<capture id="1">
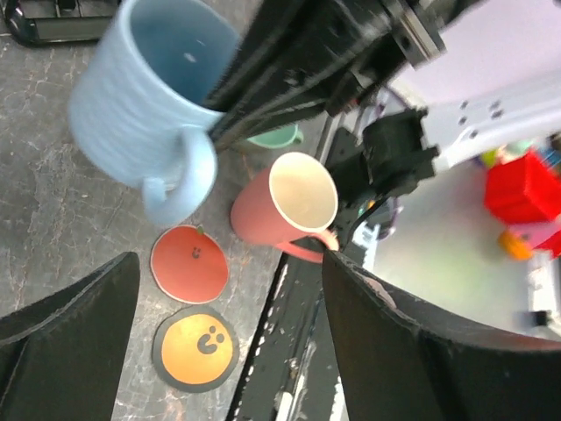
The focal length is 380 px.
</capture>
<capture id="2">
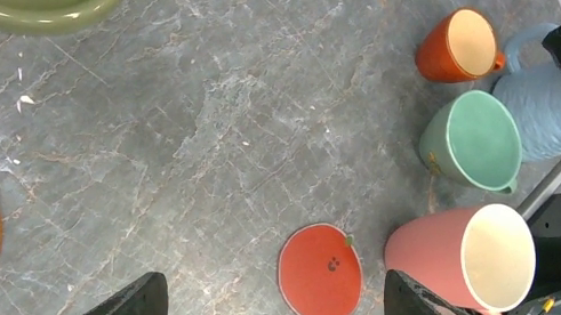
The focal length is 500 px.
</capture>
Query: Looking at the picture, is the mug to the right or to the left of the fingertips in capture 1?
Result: left
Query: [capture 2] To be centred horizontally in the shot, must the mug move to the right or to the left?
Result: left
